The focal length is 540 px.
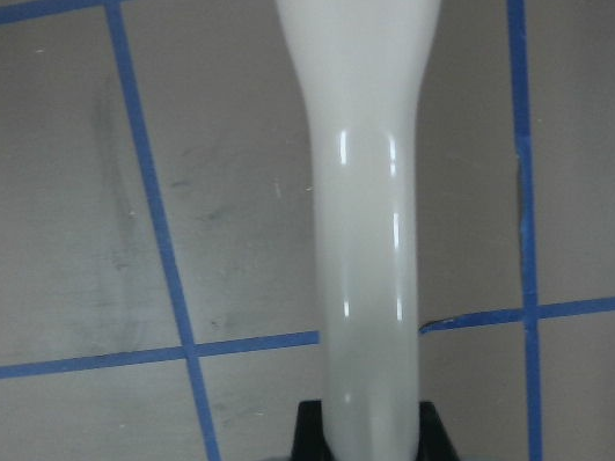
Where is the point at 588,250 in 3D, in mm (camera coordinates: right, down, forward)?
(183, 13, 343)

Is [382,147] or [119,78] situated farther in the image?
[119,78]

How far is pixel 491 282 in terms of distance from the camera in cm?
35.4

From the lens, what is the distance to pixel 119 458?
0.415 metres

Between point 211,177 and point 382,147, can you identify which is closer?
point 382,147

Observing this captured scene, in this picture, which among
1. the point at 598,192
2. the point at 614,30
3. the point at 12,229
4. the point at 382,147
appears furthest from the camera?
the point at 12,229

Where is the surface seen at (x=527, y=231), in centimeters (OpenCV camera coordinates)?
(14.2, 0.0, 34.3)

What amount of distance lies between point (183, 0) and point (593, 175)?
0.272m

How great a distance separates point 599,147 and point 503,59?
8.1cm

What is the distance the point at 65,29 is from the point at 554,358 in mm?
383

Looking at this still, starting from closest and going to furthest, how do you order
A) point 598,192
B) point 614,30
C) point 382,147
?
point 382,147 < point 614,30 < point 598,192

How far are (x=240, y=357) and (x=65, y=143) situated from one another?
185 mm

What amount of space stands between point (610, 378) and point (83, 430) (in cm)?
38.7

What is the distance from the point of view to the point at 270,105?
337 millimetres

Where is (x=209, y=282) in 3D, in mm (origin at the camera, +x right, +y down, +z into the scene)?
(-68, 36, 371)

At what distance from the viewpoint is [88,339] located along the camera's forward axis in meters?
0.390

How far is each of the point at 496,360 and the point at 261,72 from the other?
249 millimetres

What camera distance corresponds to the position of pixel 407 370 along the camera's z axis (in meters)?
0.125

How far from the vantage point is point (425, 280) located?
35.8 cm

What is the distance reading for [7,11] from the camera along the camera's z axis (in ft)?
1.101

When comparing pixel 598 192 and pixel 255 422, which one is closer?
pixel 598 192

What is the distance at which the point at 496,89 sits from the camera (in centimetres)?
32.2

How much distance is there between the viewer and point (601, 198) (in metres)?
0.333
